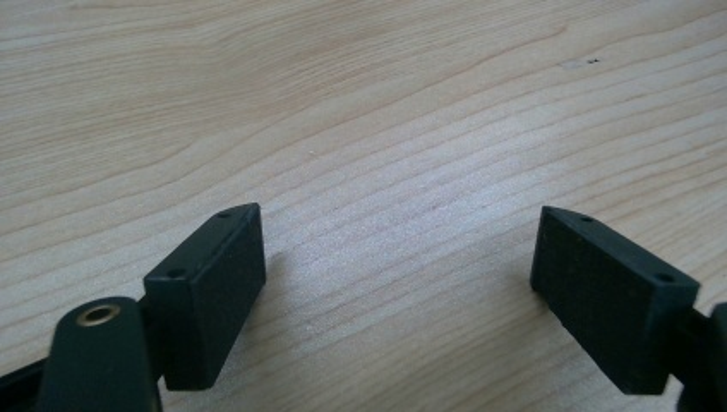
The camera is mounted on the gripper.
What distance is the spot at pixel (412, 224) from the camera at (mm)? 120 mm
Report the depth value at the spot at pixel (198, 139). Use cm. 13 cm
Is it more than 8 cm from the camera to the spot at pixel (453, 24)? Yes
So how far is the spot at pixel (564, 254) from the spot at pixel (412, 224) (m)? 0.05 m
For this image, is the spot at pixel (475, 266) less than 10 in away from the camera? Yes
